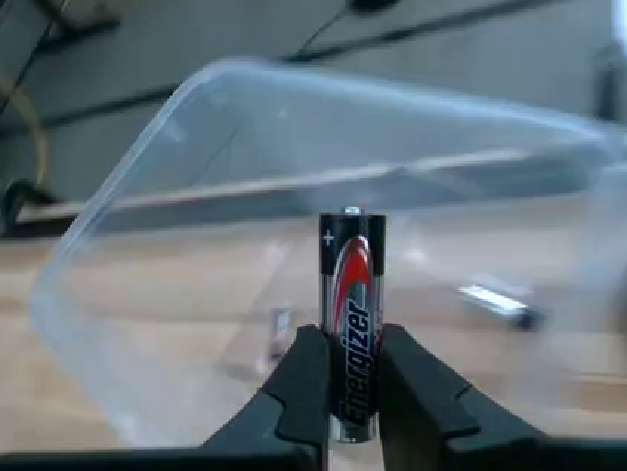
Q1. What size is the black-and-copper battery along its longest edge, in cm?
A1. 4.6 centimeters

Q2. Quick check: width of the black-and-copper battery, in cm?
A2. 1.2 centimeters

Q3. How far is the black-and-copper battery from where the picture was taken, in cm?
A3. 9.5 centimeters

